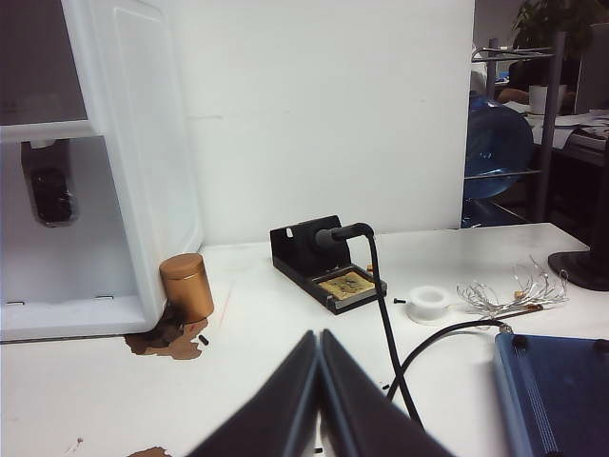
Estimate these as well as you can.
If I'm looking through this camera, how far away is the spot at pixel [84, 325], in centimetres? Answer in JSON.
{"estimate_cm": 46.5}
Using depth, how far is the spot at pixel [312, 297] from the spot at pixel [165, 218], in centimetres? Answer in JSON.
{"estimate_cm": 19.8}
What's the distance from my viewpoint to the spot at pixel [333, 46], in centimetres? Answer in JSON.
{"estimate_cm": 61.3}
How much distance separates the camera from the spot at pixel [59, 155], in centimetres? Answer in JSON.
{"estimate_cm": 40.5}
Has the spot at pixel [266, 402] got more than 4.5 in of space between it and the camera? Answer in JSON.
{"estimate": false}
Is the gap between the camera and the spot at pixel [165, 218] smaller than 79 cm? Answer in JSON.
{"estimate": true}
